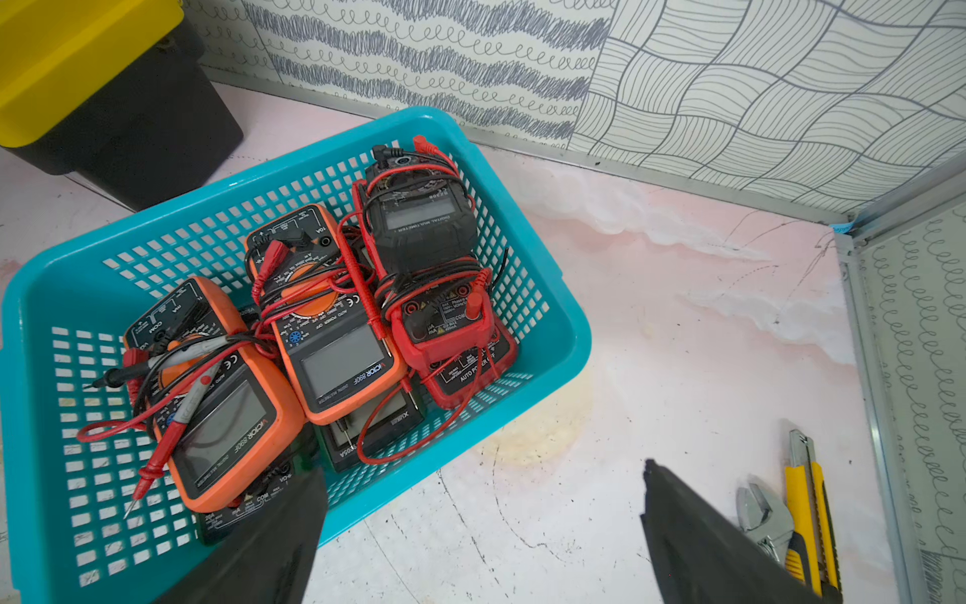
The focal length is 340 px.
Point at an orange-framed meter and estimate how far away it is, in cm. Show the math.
Pixel: (343, 366)
Edge pixels: (273, 221), (363, 404)
Size in pixels = √((363 − 273)² + (404 − 221)²) = 204 px
True size ≈ 17.0 cm
Depth = focal length × true size / size in pixels = 340 × 17.0 / 204 = 28.3 cm
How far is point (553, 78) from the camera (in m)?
0.382
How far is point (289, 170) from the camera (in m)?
0.287
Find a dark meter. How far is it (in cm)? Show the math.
Pixel: (420, 221)
Edge pixels: (364, 220), (463, 186)
Size in pixels = √((463 − 364)² + (220 − 186)²) = 105 px
True size ≈ 7.2 cm
Depth = focal length × true size / size in pixels = 340 × 7.2 / 105 = 23.3 cm
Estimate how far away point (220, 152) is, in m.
0.397
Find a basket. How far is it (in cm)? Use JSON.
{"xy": [82, 556], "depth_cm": 19.8}
